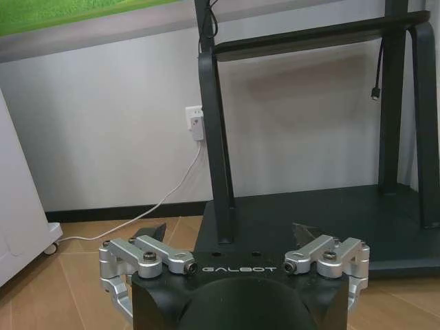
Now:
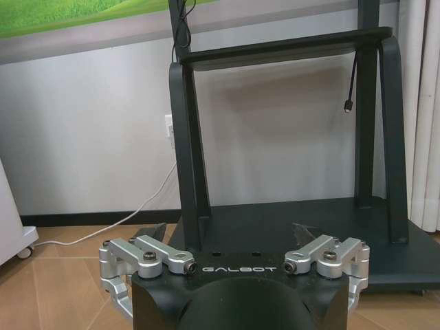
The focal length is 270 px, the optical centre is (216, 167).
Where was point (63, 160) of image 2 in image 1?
[82, 155]
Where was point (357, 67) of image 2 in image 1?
[384, 54]
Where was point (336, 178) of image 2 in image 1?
[358, 166]
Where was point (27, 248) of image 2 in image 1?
[53, 244]
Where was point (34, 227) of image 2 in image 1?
[58, 223]
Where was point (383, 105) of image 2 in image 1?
[417, 91]
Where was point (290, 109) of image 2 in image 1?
[312, 98]
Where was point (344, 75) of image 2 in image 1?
[368, 63]
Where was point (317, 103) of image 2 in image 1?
[340, 91]
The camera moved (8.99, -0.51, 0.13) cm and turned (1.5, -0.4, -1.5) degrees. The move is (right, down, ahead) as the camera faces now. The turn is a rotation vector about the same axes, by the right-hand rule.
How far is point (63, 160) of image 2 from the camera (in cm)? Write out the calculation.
In image 1: (82, 155)
Lens distortion: small
With the camera's turn undone = (82, 155) rotated by (-1.5, 0.4, 1.5) degrees = (85, 159)
Shift in x = 85 - 63 = 22 px
Pixels from centre = 85 - 216 = -131 px
Depth = (focal length * move right - pixels from centre * move ahead) / shift = (270 * 8.99 - (-131) * 0.13) / 22 = (2427.3 - (-17.03)) / 22 = 2444.33 / 22 = 111.1 cm
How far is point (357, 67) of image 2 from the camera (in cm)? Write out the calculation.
In image 1: (384, 54)
Lens distortion: small
With the camera's turn undone = (384, 54) rotated by (-1.5, 0.4, 1.5) degrees = (388, 66)
Shift in x = 388 - 357 = 31 px
Pixels from centre = 388 - 216 = 172 px
Depth = (focal length * move right - pixels from centre * move ahead) / shift = (270 * 8.99 - 172 * 0.13) / 31 = (2427.3 - 22.36) / 31 = 2404.94 / 31 = 77.6 cm
